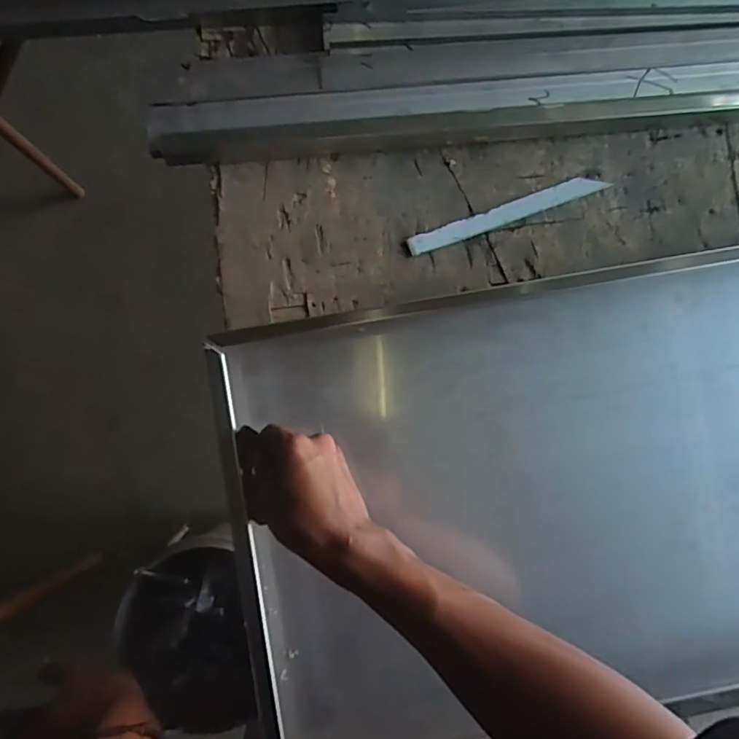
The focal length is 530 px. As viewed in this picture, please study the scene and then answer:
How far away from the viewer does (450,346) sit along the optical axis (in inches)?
20.77

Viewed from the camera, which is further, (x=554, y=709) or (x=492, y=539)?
(x=492, y=539)

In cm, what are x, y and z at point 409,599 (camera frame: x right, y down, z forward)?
(2.6, 15.0, 34.8)

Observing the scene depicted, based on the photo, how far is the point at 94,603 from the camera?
1.251 metres

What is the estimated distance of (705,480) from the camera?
50.6cm

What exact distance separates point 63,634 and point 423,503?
1.136 meters

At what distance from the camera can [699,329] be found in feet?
1.758

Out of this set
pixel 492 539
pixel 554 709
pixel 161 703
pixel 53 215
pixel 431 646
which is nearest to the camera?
pixel 554 709

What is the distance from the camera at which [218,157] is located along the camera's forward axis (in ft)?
1.765

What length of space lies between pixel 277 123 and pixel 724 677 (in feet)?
2.282

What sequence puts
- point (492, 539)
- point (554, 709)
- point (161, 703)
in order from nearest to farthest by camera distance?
point (554, 709) < point (492, 539) < point (161, 703)

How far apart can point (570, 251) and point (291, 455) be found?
35.8cm

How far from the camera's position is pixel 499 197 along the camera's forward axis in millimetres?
554

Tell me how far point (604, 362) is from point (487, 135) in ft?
0.858

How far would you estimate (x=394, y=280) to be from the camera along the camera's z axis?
0.540 m

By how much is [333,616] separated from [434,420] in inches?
8.29

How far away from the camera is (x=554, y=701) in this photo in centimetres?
30.4

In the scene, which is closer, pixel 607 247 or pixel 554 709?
pixel 554 709

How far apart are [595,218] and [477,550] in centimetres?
35.8

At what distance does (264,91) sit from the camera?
529 mm

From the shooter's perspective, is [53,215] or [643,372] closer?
[643,372]

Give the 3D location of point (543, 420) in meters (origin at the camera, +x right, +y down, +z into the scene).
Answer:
(0.167, 0.049, 0.514)

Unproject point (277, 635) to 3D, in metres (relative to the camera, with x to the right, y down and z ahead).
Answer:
(-0.088, 0.255, 0.512)
